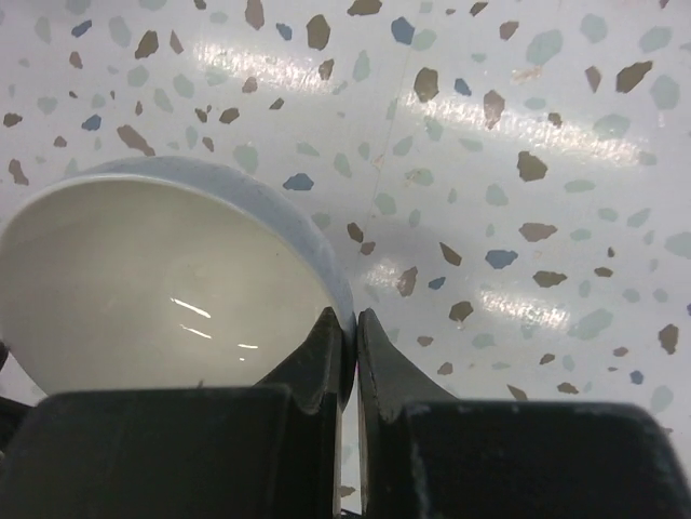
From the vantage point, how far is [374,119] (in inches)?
10.02

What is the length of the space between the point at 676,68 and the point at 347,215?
0.646 feet

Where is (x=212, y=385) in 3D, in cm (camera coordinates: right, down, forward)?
(-6.1, 5.2, 18.3)

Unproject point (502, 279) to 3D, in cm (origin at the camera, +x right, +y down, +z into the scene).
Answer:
(9.3, 0.8, 26.5)

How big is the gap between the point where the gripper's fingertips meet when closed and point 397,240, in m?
0.128

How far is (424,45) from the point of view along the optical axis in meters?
0.241

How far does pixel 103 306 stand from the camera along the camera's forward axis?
0.542ft

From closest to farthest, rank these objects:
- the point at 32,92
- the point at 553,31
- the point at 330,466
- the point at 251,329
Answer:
the point at 330,466, the point at 251,329, the point at 553,31, the point at 32,92

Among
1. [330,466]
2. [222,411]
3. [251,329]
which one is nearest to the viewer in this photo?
[222,411]

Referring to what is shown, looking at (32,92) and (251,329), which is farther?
(32,92)

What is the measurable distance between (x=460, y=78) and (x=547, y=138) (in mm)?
61

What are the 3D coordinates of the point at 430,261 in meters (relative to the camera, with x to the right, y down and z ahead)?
(0.048, -0.003, 0.269)

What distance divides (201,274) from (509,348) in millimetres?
198

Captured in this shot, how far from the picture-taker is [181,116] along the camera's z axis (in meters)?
0.272

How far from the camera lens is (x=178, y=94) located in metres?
0.269

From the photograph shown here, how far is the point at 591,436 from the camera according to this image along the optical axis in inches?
1.24

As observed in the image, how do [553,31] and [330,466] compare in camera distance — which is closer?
[330,466]

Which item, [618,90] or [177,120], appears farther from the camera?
[177,120]

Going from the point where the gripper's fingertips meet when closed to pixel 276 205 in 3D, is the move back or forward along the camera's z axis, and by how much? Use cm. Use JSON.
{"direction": "back", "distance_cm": 3.0}

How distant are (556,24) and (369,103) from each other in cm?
10.9

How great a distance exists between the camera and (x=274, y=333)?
18.1 cm

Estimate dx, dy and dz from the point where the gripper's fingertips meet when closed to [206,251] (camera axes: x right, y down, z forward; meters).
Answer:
(-0.058, -0.024, 0.021)

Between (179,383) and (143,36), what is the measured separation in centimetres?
21.9

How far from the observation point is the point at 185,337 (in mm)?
185

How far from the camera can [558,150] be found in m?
0.243

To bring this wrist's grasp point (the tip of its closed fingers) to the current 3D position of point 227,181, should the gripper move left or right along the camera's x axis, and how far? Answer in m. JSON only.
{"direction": "left", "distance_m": 0.033}

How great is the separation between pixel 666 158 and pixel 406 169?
0.145m
